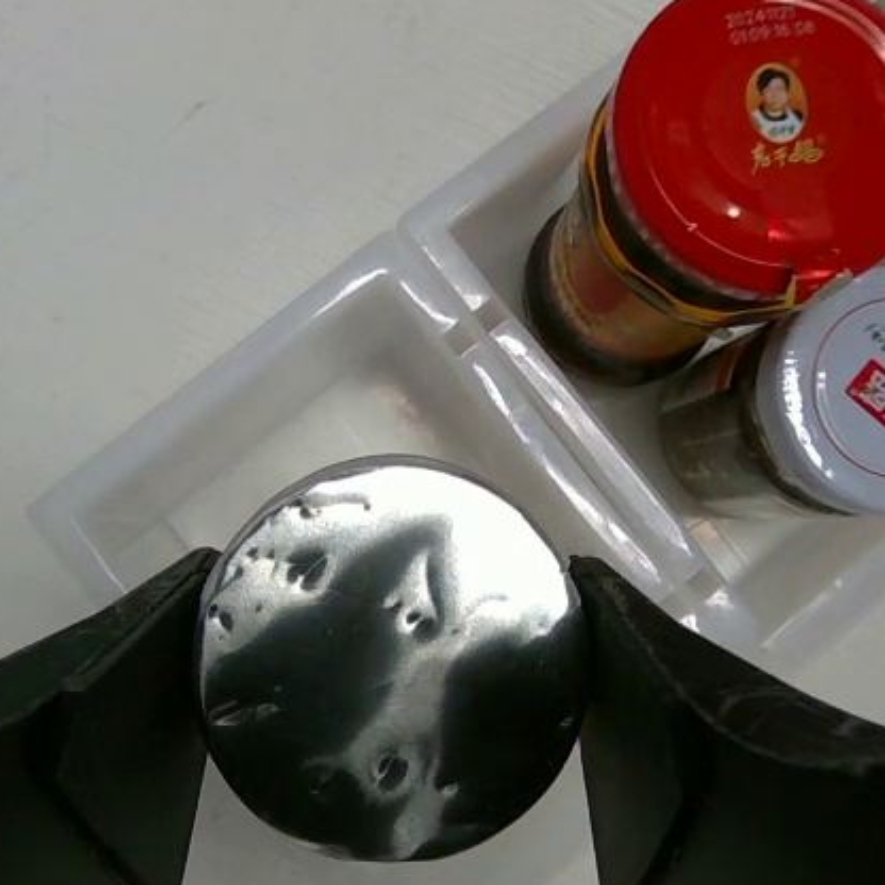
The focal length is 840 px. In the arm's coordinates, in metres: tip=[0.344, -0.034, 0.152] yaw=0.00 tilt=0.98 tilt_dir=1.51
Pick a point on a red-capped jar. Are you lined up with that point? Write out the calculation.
Red-capped jar: at (764, 149)
Where the gripper would land, going straight down: (398, 572)
Offset right in the image ~ 0.070 m
Offset up in the image ~ 0.079 m
Image right, in the arm's axes = (cos(yaw), sin(yaw)) = (cos(0.00), sin(0.00)) = (1.000, 0.000)
Image up, in the arm's axes = (-sin(yaw), cos(yaw)) = (0.000, 1.000)
Move = offset right * image right + offset up * image up = 0.070 * (1.000, 0.000) + 0.079 * (0.000, 1.000) = (0.070, 0.079) m
New position = tip + move = (0.344, -0.034) + (0.070, 0.079) = (0.414, 0.045) m
Distance to move = sqrt(0.070**2 + 0.079**2) = 0.106 m
Lined up (within 0.02 m)? 0.106 >= 0.02, so no
